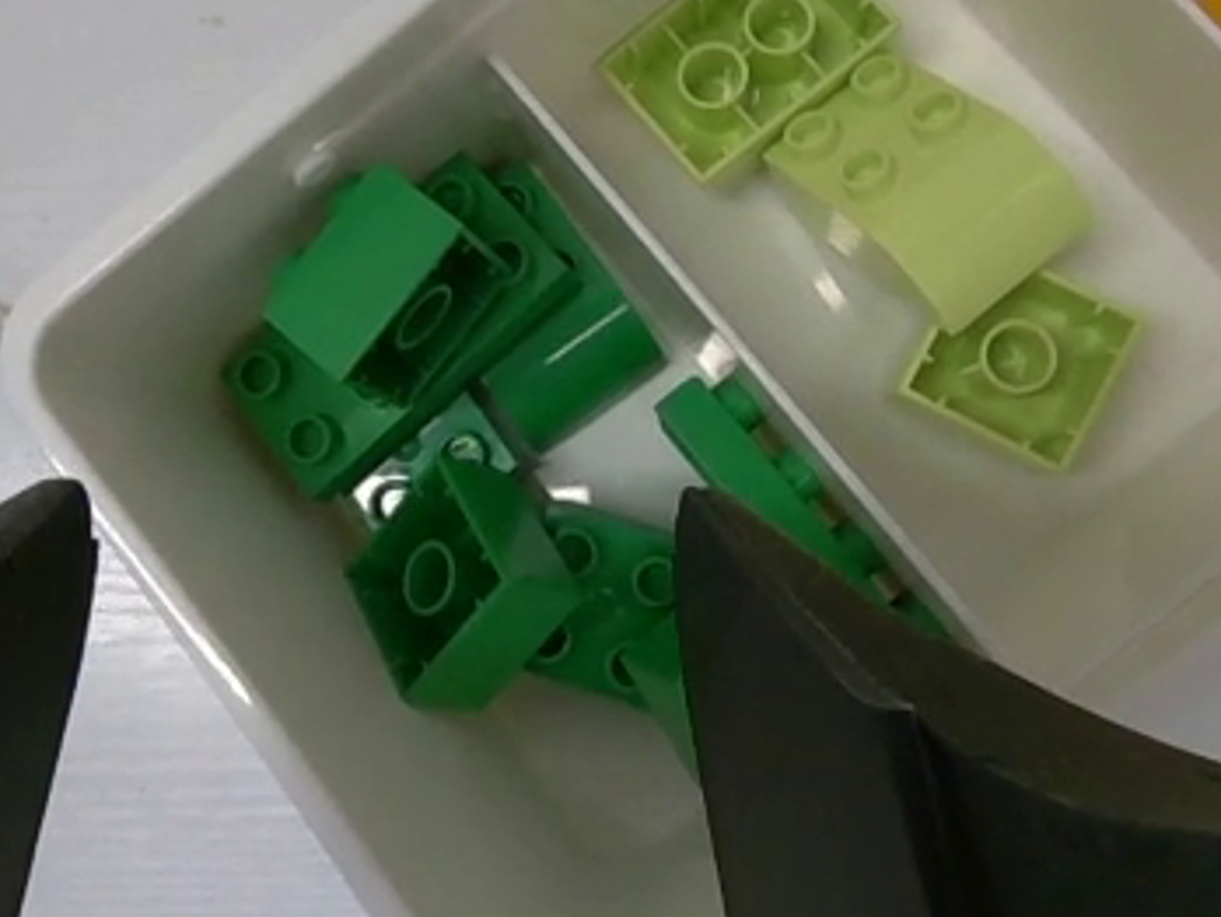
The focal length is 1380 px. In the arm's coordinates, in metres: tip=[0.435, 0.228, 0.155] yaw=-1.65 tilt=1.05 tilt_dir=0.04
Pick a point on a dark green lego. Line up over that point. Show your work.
Dark green lego: at (463, 589)
Where the gripper would land: (503, 539)
Offset right in the picture ~ -0.008 m
Offset up in the picture ~ -0.009 m
Picture right, in the arm's axes = (cos(yaw), sin(yaw)) = (cos(-1.65), sin(-1.65)) = (-0.079, -0.997)
Picture up, in the arm's axes = (-sin(yaw), cos(yaw)) = (0.997, -0.079)
Move = offset right * picture right + offset up * picture up = -0.008 * (-0.079, -0.997) + (-0.009) * (0.997, -0.079) = (-0.008, 0.009) m
Target = tip + move = (0.435, 0.228) + (-0.008, 0.009) = (0.427, 0.237) m
Distance to move = sqrt((-0.008)**2 + 0.009**2) = 0.012 m
Lined up to begin with (within 0.02 m)? 0.012 < 0.02, so yes
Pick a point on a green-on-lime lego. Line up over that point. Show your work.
Green-on-lime lego: at (774, 22)
Where the gripper would land: (503, 539)
Offset right in the picture ~ 0.049 m
Offset up in the picture ~ 0.099 m
Picture right, in the arm's axes = (cos(yaw), sin(yaw)) = (cos(-1.65), sin(-1.65)) = (-0.079, -0.997)
Picture up, in the arm's axes = (-sin(yaw), cos(yaw)) = (0.997, -0.079)
Move = offset right * picture right + offset up * picture up = 0.049 * (-0.079, -0.997) + 0.099 * (0.997, -0.079) = (0.095, -0.057) m
Target = tip + move = (0.435, 0.228) + (0.095, -0.057) = (0.530, 0.171) m
Distance to move = sqrt(0.095**2 + (-0.057)**2) = 0.111 m
Lined up to begin with (within 0.02 m)? 0.111 >= 0.02, so no
